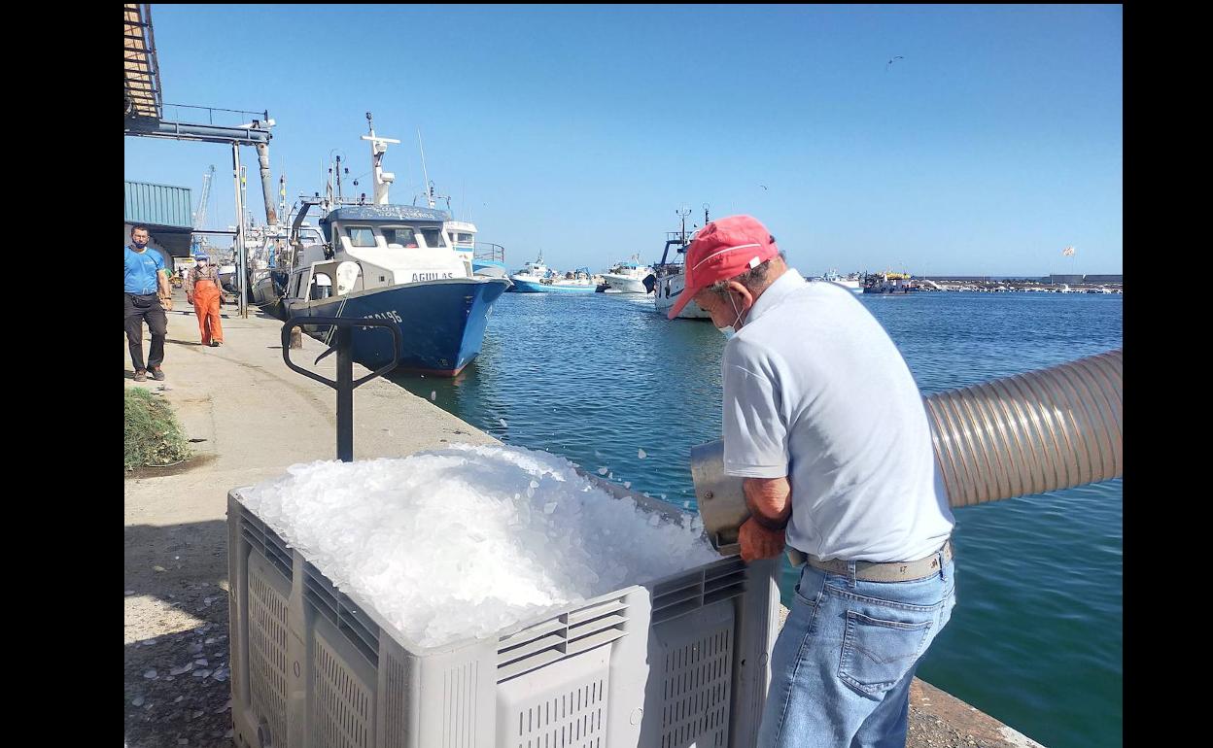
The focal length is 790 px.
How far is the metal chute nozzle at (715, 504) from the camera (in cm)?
199.1
